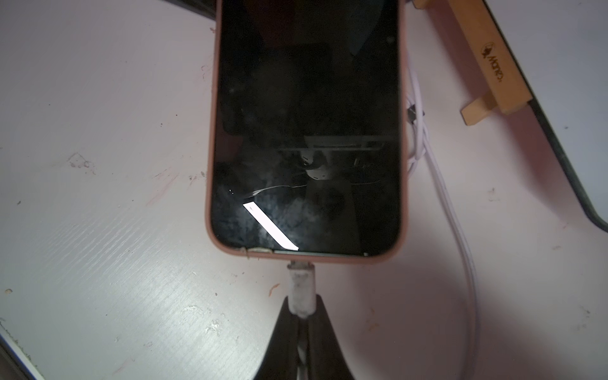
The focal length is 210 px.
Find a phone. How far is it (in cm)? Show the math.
Position in the image: (307, 176)
Edges: (210, 131), (404, 131)
Apparent span = 404 − 210 = 194 px
Actual span ≈ 7.3 cm
Depth = focal length × actual span ÷ apparent span = 210 × 7.3 ÷ 194 = 7.9 cm
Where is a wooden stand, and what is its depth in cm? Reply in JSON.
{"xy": [509, 95], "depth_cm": 18.7}
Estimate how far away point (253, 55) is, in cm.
8.4
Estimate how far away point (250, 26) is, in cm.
8.3
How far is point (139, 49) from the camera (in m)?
0.21
